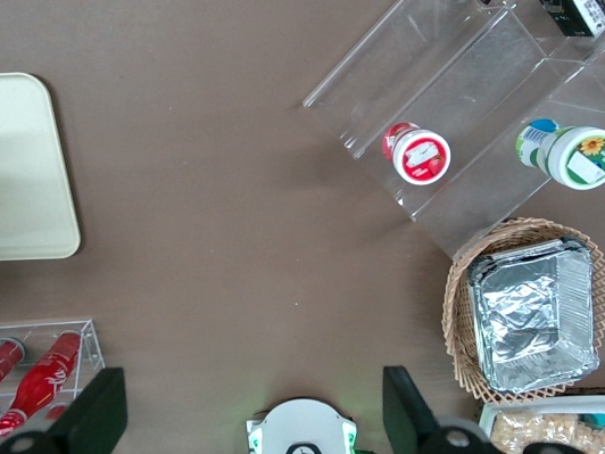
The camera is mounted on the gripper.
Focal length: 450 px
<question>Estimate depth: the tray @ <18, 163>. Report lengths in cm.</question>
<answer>The tray @ <18, 163> appears at a camera distance of 59.5cm.</answer>
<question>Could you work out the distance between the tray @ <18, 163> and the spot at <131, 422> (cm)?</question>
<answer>The tray @ <18, 163> and the spot at <131, 422> are 46.9cm apart.</answer>
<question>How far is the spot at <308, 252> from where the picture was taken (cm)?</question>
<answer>The spot at <308, 252> is at a depth of 65.8cm.</answer>
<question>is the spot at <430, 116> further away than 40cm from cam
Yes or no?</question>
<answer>Yes</answer>
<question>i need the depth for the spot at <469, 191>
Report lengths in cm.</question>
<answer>In camera coordinates, the spot at <469, 191> has a depth of 57.9cm.</answer>
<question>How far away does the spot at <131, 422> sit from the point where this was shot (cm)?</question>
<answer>The estimated depth of the spot at <131, 422> from the camera is 77.9cm.</answer>
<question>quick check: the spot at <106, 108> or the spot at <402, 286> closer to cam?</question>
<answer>For the spot at <106, 108> versus the spot at <402, 286>, closer to the camera is the spot at <106, 108>.</answer>
